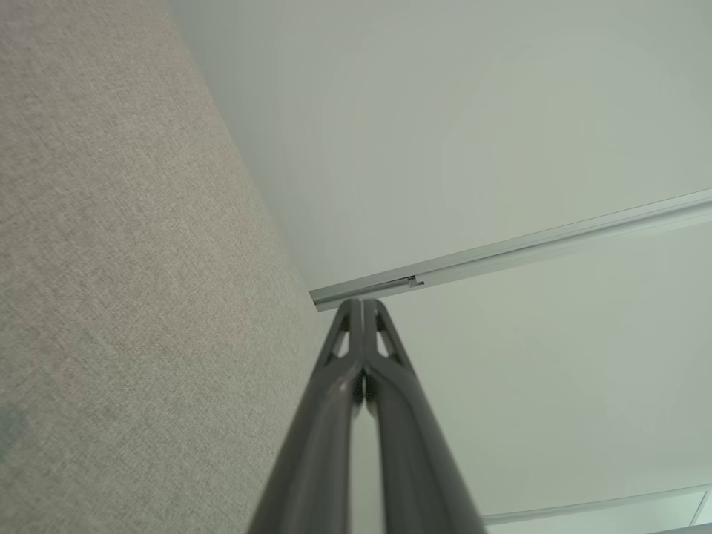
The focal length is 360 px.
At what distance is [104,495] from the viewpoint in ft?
0.500

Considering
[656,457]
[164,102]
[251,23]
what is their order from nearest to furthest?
[164,102]
[251,23]
[656,457]

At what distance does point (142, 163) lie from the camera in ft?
0.778

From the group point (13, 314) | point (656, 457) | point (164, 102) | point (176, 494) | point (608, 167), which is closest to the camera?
point (13, 314)

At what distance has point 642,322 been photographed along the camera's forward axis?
80.6cm

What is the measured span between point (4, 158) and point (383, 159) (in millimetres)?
582

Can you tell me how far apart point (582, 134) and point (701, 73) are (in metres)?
0.199

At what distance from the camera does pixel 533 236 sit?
0.727 meters

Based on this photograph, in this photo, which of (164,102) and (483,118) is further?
(483,118)

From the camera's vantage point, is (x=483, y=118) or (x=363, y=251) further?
(x=363, y=251)

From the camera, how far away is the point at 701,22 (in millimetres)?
524

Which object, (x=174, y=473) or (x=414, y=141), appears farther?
(x=414, y=141)

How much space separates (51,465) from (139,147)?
18.6 centimetres

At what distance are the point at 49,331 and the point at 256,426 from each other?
0.155 m

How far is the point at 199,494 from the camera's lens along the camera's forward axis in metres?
0.199

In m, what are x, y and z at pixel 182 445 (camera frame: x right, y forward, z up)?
(-0.096, 0.199, -0.099)

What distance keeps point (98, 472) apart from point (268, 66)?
62.6cm

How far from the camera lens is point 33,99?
176 mm

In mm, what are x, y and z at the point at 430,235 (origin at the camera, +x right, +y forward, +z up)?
(155, 750, 65)

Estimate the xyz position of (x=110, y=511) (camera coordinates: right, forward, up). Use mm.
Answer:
(-107, 153, -106)

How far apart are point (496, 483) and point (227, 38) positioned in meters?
1.382

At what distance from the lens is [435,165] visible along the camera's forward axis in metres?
0.677

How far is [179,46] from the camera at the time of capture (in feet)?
1.137
